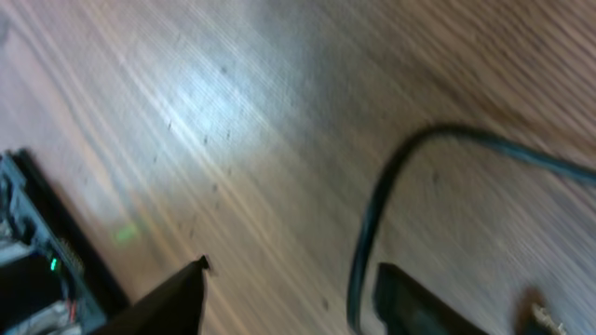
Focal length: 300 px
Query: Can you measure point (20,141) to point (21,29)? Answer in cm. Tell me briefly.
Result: About 13.4 centimeters, straight-line.
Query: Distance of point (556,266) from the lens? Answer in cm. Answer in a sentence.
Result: The depth is 13.0 centimeters.
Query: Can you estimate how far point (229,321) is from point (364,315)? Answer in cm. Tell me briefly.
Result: Best guess: 12.0 centimeters.
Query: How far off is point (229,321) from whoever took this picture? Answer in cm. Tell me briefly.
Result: Estimated at 24.5 centimeters.
